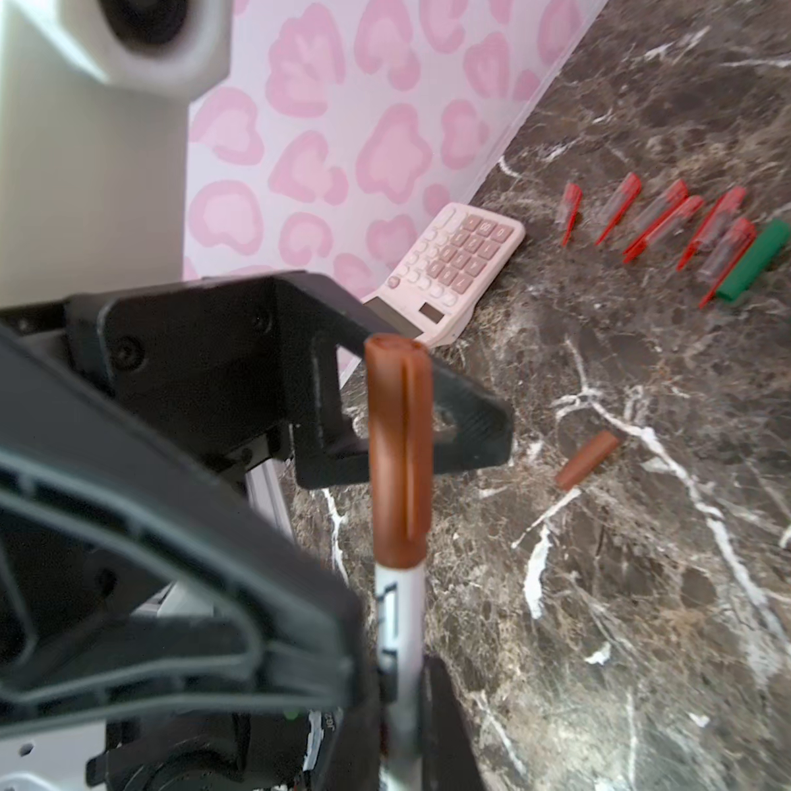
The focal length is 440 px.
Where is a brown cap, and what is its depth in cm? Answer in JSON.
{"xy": [397, 358], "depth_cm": 7.8}
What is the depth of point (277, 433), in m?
0.15
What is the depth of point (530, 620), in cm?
26.5
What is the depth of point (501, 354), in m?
0.35
